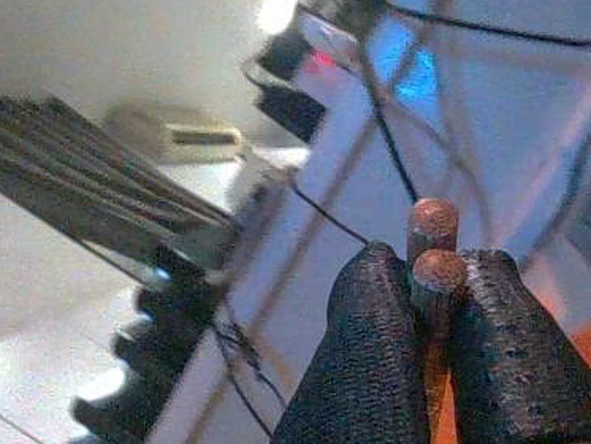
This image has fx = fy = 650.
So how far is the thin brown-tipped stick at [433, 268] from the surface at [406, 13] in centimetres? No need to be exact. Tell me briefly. I get 51 cm.
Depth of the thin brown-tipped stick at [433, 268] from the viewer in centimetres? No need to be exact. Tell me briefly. Somewhere near 8 cm.
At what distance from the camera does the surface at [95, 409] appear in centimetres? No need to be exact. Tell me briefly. About 80 cm from the camera.
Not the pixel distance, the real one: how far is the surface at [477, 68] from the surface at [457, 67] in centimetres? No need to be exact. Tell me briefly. Roughly 2 cm in a straight line.
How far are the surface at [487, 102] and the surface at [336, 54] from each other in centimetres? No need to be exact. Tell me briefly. It's about 16 cm.
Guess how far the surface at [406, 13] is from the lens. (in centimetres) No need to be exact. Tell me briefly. I'd say 55 cm.
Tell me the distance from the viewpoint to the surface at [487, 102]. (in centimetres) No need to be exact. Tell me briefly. 58 cm from the camera.
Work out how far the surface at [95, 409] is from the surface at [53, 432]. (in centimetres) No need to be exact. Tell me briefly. Approximately 23 cm.
